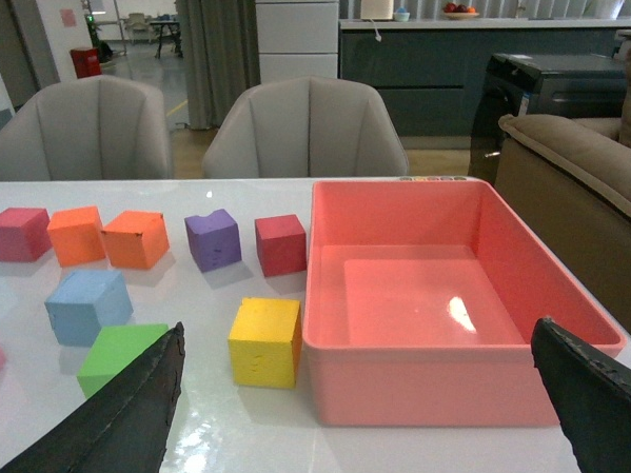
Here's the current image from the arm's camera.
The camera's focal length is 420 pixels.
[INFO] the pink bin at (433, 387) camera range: 34 cm
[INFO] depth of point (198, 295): 54 cm
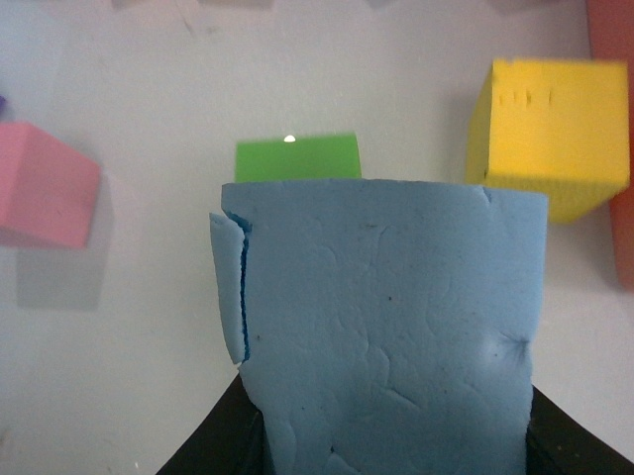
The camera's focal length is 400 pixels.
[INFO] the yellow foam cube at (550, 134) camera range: 18 cm
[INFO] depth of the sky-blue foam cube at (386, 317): 7 cm
